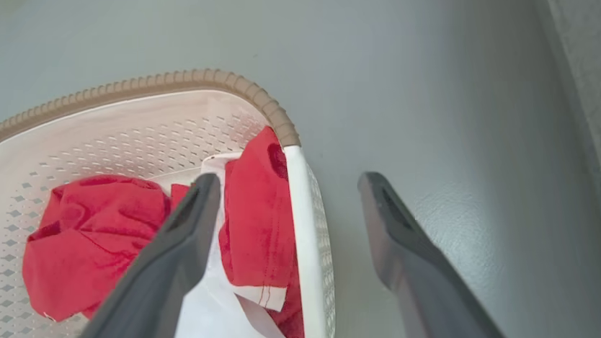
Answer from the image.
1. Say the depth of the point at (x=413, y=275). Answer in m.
Around 0.076 metres.
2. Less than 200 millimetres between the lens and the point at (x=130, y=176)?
No.
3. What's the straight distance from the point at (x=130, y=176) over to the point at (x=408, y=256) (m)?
Around 0.255 metres.
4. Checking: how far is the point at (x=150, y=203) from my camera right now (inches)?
Around 10.6 inches.
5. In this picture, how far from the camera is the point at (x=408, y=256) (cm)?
Around 8.0 centimetres.
